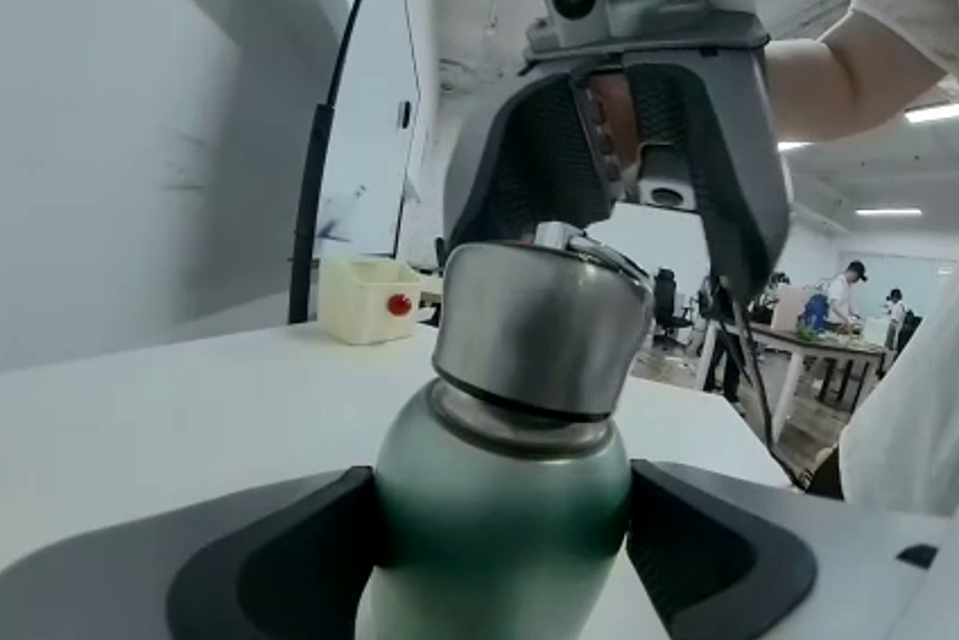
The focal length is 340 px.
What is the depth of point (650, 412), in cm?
36.2
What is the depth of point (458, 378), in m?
0.082
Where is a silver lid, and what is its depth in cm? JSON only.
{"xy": [539, 329], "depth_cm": 7.5}
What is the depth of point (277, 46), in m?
0.747
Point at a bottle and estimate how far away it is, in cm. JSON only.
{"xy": [505, 460], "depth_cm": 7.7}
